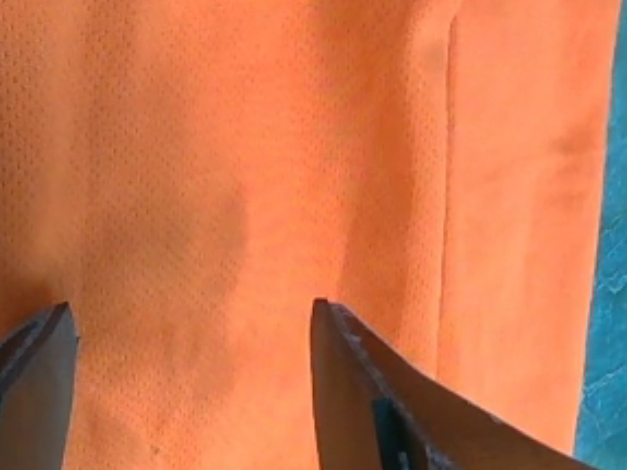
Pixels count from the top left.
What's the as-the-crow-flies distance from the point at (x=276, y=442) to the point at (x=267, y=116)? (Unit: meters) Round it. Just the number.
0.08
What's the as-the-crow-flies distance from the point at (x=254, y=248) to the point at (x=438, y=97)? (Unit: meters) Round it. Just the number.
0.05
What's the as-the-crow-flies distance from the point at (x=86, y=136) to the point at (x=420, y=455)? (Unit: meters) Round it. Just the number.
0.08
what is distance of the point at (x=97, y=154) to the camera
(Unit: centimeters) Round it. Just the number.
14
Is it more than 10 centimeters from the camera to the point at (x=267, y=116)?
yes
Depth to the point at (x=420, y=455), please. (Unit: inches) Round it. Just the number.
3
